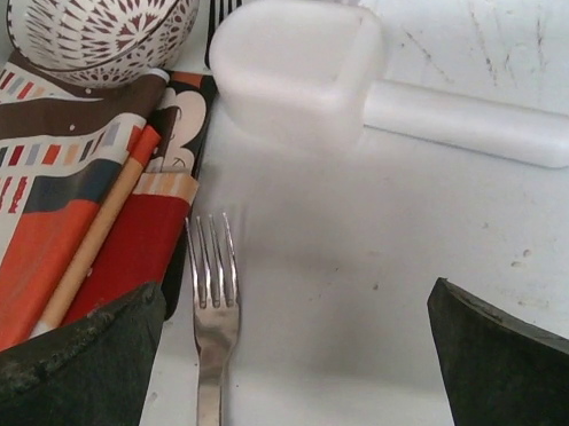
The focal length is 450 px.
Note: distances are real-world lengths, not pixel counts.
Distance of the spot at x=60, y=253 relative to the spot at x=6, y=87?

about 17 cm

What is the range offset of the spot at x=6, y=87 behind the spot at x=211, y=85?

about 4 cm

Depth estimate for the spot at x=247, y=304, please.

about 22 cm

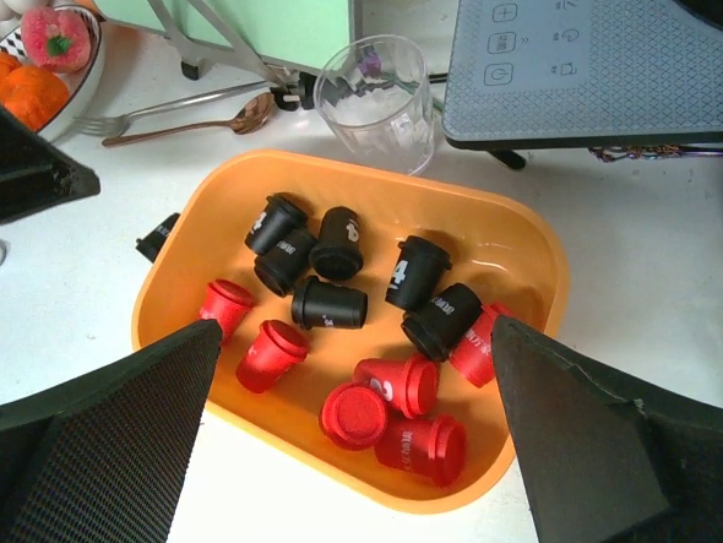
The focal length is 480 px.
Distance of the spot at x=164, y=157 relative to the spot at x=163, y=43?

about 16 cm

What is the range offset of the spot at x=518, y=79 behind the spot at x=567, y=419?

about 20 cm

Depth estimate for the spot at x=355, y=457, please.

about 26 cm

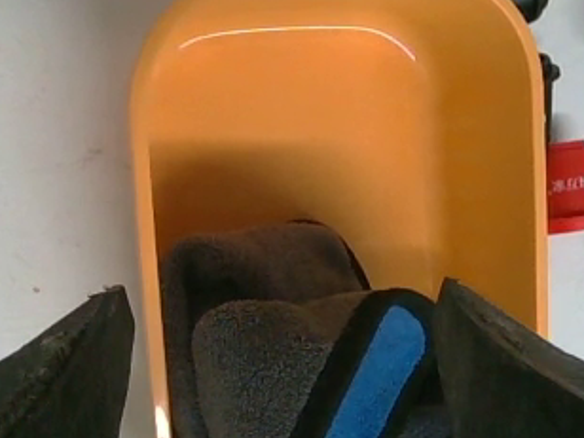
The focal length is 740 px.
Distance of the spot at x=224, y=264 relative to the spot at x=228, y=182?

about 5 cm

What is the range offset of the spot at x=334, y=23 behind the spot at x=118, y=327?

about 19 cm

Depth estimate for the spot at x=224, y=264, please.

about 28 cm

